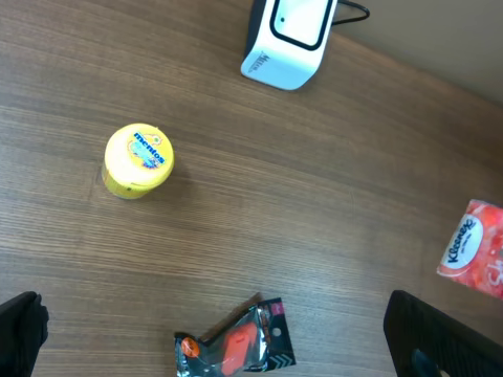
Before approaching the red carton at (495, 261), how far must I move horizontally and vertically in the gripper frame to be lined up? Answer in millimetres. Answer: 155 right; 45 down
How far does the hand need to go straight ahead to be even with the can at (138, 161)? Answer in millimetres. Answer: 185
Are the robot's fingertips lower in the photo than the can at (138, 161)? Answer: yes
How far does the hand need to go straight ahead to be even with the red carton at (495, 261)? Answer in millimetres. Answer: 78
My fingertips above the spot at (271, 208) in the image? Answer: no
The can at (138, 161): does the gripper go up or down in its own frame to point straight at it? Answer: down
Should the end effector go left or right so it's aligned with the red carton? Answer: right
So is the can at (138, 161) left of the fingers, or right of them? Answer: left
